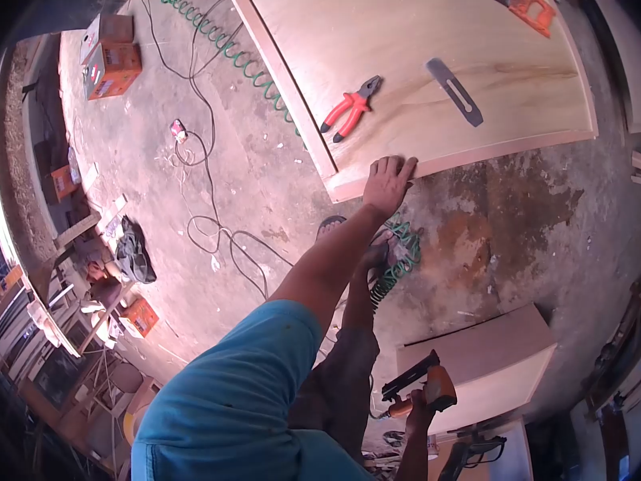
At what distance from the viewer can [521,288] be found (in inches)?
35.63

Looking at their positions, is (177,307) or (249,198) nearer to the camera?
(249,198)

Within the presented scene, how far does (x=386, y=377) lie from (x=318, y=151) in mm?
1393

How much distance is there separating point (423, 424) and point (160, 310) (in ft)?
6.111

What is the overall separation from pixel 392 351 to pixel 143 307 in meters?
1.755

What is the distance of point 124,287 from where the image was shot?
4.585 feet

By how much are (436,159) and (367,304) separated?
1.646ft

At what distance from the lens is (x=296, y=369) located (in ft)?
0.663

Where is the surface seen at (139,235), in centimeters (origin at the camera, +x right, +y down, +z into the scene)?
(-108.9, -3.4, 118.5)

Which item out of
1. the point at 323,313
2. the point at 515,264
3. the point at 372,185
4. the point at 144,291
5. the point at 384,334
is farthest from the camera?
the point at 144,291

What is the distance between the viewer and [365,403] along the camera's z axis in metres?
0.523

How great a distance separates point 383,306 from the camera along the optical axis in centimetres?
110.2

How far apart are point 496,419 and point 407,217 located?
2.340 m

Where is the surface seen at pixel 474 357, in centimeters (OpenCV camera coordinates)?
(91.2, 69.3, 112.6)

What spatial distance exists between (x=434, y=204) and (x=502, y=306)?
704mm

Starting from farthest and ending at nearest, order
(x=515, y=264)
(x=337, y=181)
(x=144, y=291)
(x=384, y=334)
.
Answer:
(x=144, y=291) > (x=384, y=334) > (x=515, y=264) > (x=337, y=181)

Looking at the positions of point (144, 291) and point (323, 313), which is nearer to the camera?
point (323, 313)

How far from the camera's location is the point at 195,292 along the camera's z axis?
1.368 m

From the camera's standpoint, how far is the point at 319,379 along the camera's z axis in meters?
0.588

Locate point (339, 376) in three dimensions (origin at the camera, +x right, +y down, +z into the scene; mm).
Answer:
(47, 357, 574)

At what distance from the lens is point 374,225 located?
1.525 feet

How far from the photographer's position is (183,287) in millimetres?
1359
